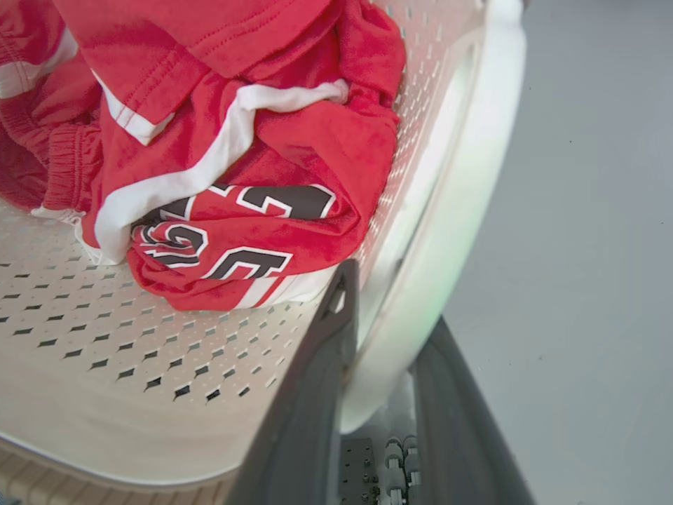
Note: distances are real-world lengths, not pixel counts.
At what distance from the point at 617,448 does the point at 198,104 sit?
1.858 ft

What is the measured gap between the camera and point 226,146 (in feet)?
0.578

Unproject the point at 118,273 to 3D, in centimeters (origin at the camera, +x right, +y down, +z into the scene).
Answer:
(-13.3, 1.3, 22.0)

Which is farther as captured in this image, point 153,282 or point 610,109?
point 610,109

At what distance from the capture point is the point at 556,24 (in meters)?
0.379

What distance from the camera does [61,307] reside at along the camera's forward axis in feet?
0.628

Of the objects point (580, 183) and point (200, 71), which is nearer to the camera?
point (200, 71)

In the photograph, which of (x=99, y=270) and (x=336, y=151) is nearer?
(x=336, y=151)

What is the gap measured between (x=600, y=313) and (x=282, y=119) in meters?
0.432

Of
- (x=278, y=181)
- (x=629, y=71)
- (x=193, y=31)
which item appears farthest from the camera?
(x=629, y=71)

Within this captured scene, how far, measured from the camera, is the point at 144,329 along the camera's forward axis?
7.57 inches

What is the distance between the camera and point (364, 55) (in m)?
0.176

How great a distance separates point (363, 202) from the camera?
0.174 metres

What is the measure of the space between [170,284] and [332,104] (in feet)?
0.435

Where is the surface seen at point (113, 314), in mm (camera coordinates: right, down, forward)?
(-121, 34, 196)

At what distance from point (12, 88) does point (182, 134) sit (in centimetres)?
13.0

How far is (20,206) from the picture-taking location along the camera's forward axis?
0.760ft

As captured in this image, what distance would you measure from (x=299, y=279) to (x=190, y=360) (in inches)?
2.68

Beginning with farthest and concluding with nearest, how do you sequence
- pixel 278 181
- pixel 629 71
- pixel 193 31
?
1. pixel 629 71
2. pixel 278 181
3. pixel 193 31

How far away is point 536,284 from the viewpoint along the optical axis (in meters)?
0.397

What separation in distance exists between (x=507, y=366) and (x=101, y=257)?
41.4cm

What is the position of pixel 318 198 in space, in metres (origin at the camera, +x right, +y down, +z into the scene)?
(-0.010, -0.029, 0.184)

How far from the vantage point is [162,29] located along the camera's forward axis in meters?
0.159
